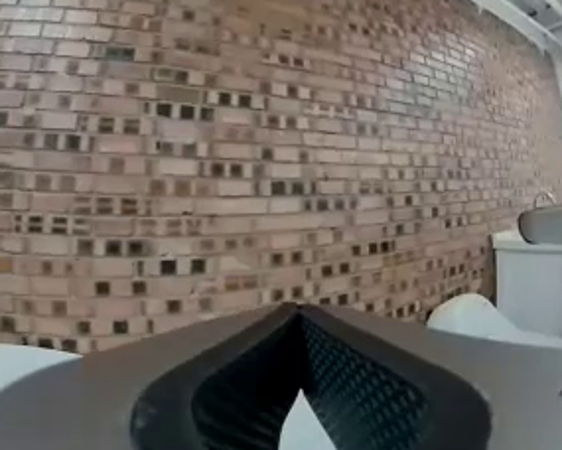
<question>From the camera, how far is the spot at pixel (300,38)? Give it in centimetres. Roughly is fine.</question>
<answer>Roughly 104 centimetres from the viewpoint.</answer>
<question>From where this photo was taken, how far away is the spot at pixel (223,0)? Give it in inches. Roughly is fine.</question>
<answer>Its depth is about 36 inches.</answer>
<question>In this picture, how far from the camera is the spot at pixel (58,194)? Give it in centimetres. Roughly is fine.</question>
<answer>Roughly 78 centimetres.</answer>
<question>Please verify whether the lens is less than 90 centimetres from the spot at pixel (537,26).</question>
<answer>no</answer>
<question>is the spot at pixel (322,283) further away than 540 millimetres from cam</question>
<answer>yes</answer>
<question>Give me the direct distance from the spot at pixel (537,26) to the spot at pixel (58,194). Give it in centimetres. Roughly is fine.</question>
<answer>I get 350 centimetres.</answer>
